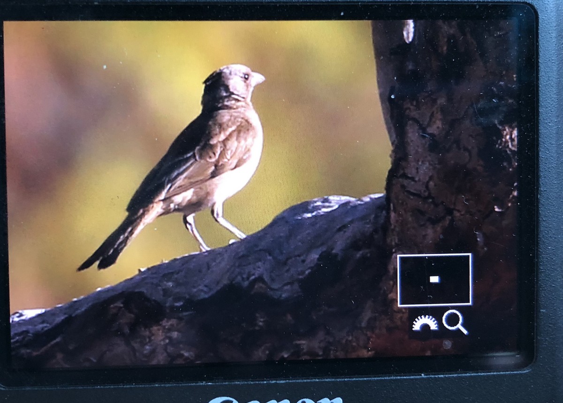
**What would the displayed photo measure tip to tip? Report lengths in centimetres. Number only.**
6.5

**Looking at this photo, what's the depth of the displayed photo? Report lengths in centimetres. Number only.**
8.8

